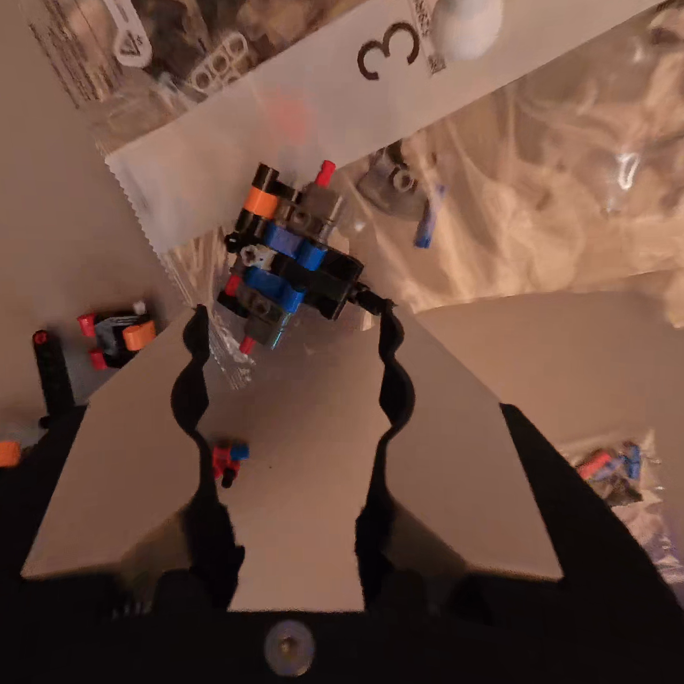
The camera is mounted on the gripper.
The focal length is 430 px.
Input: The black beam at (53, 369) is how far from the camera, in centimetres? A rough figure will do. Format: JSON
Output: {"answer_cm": 16}
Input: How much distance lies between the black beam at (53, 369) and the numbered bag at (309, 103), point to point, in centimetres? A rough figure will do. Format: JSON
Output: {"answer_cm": 14}
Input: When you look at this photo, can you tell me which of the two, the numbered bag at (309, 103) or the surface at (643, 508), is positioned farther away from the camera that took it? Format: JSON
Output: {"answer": "surface at (643, 508)"}
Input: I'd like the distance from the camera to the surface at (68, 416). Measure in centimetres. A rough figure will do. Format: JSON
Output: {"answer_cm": 8}
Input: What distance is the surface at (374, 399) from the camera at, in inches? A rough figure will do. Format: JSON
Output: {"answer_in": 8}
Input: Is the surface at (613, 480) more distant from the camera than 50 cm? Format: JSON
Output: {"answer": false}
